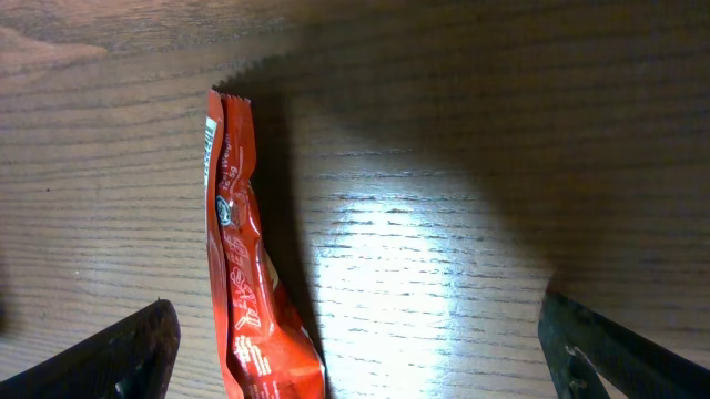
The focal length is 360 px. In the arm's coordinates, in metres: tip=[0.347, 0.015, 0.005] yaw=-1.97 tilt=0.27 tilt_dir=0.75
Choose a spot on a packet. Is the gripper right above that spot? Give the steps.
Packet: at (270, 360)
Spot straight below the gripper: (365, 293)
Gap right in the picture: about -0.027 m
Gap up in the picture: about -0.019 m
Picture right, in the arm's axes = (cos(yaw), sin(yaw)) = (cos(-1.97), sin(-1.97)) = (-0.389, -0.921)
Picture up, in the arm's axes = (-sin(yaw), cos(yaw)) = (0.921, -0.389)
Move = gap right * picture right + gap up * picture up = -0.027 * (-0.389, -0.921) + (-0.019) * (0.921, -0.389) = (-0.007, 0.032) m
Target = tip + move = (0.347, 0.015) + (-0.007, 0.032) = (0.340, 0.047) m
Distance to move = sqrt((-0.007)^2 + 0.032^2) = 0.033 m
Lined up (within 0.02 m)? 0.033 >= 0.02, so no
